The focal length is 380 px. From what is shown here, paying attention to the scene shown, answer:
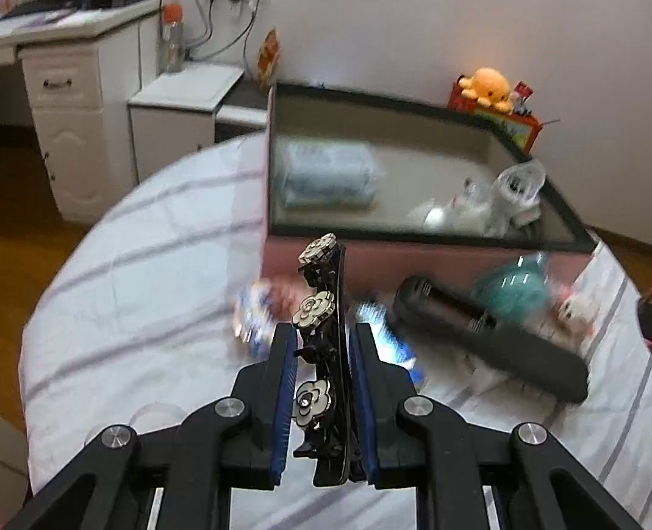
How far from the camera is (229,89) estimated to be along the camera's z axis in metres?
1.130

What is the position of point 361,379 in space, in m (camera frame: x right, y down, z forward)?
(0.009, 0.030, 0.093)

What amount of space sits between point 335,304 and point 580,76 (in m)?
1.701

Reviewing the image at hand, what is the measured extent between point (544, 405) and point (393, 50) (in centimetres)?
133.0

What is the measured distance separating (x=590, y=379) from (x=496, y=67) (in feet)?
4.511

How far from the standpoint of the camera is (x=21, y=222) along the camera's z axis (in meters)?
1.104

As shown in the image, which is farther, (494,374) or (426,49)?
(426,49)

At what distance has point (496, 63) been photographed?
1200 millimetres

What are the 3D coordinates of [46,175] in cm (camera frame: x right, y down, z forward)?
(-124.5, -37.3, 130.1)

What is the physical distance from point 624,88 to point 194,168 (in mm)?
1838

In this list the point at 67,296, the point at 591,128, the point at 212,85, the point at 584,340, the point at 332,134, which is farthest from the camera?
the point at 591,128

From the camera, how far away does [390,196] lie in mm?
349

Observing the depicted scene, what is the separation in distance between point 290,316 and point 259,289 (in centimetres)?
2.6

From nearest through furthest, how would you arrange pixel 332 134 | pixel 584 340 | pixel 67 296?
pixel 67 296 < pixel 584 340 < pixel 332 134

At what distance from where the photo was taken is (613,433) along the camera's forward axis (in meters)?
0.202

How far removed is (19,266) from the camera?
3.228ft

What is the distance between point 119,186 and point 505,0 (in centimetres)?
153.2

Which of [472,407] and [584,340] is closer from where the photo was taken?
[472,407]

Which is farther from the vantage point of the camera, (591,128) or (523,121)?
(591,128)

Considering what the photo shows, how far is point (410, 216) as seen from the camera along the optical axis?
27.1cm

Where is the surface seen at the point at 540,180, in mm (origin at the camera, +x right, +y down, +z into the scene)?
(218, -82, 330)

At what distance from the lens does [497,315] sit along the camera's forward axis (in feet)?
0.747

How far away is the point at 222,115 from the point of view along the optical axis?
106.0cm
